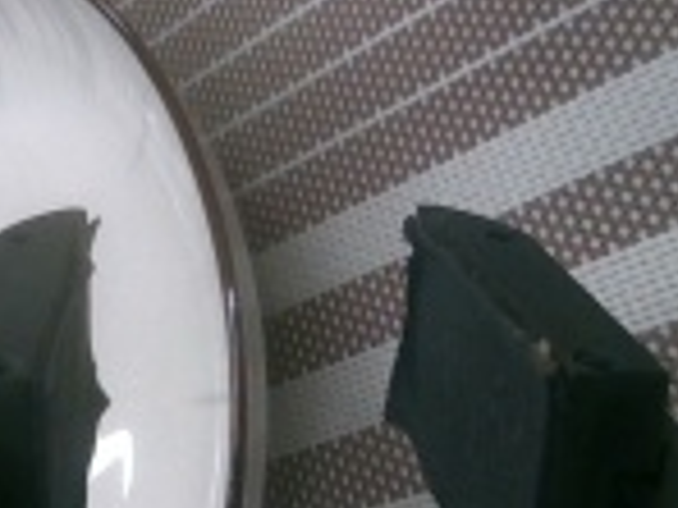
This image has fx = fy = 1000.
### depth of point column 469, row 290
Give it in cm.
8.9 centimetres

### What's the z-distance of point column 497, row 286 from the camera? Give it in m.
0.087 metres

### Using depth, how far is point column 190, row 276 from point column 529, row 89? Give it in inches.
2.6 inches

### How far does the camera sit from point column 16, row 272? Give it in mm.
87 millimetres

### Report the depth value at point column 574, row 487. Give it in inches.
3.1 inches

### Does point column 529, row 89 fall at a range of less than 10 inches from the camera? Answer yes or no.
yes

